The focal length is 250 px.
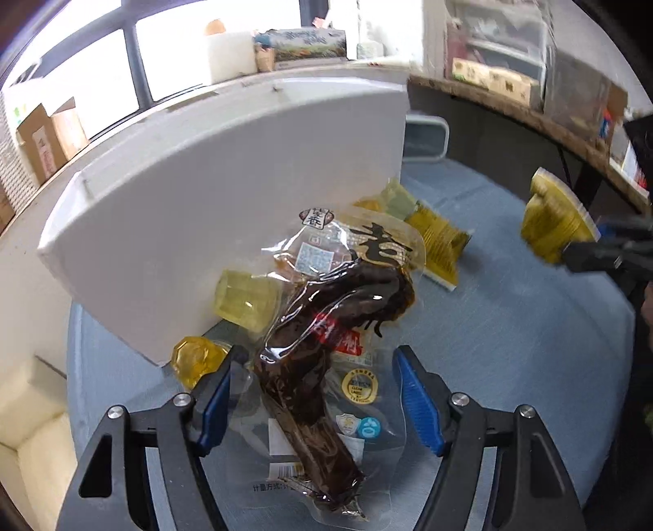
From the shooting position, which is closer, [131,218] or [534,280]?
[131,218]

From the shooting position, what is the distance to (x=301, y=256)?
111 mm

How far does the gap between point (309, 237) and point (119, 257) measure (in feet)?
0.309

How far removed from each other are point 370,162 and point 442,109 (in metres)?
0.770

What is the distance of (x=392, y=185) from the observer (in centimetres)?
21.4

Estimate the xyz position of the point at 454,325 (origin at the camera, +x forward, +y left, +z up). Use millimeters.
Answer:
(155, -92, -30)

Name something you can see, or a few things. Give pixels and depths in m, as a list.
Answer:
- white box (203, 196): 0.108 m

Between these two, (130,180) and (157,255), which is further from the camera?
(157,255)

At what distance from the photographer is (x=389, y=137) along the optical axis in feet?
0.610

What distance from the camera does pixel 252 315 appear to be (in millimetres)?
109

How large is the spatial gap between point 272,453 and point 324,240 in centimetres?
9.8

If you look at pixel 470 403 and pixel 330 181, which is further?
pixel 330 181

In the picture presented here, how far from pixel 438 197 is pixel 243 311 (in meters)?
0.246

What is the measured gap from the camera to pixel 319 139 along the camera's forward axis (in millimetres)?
138

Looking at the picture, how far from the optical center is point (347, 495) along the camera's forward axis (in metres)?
0.075

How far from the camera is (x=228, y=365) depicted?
91 mm

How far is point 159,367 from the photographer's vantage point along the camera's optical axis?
147 millimetres

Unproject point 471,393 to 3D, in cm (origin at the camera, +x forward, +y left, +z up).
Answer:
(12.4, -9.3, -6.9)
